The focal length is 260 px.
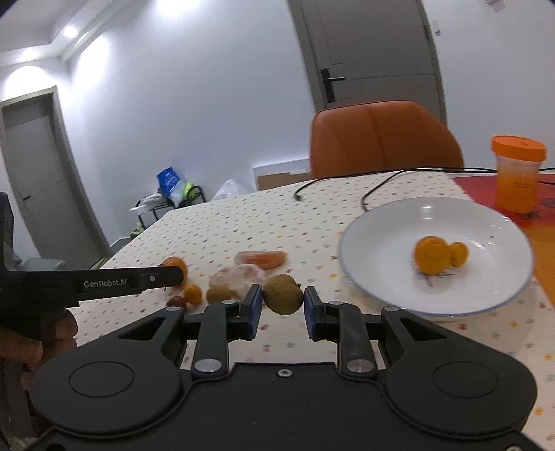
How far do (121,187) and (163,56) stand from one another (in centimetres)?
132.5

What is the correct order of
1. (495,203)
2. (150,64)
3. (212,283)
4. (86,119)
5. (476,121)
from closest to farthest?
(212,283), (495,203), (476,121), (150,64), (86,119)

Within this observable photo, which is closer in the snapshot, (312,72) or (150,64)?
(312,72)

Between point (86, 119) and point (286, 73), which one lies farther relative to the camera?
point (86, 119)

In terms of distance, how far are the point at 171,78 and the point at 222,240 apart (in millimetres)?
1845

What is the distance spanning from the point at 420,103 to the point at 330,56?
0.66 meters

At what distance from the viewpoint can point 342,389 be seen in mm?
49

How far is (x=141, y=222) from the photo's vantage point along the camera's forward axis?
6.751ft

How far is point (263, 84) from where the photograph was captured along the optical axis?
5.097 feet

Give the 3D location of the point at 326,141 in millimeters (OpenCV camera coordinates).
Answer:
(105, -222, 622)

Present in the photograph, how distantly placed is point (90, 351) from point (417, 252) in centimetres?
25.6

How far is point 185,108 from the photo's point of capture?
1720 millimetres

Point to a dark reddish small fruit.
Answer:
[177, 302]

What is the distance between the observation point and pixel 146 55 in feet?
5.01

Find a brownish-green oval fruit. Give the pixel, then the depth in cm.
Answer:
(283, 294), 13.1 cm

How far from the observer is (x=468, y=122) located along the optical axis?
3.589 feet

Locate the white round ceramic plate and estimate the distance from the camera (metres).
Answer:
(382, 243), 0.287 metres

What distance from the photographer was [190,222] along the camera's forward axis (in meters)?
0.54

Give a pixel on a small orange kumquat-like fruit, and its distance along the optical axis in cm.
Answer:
[193, 294], 27.8 cm

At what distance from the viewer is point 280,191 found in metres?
0.58

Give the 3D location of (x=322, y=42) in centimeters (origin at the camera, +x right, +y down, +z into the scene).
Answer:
(24.1, -119.8, 133.1)
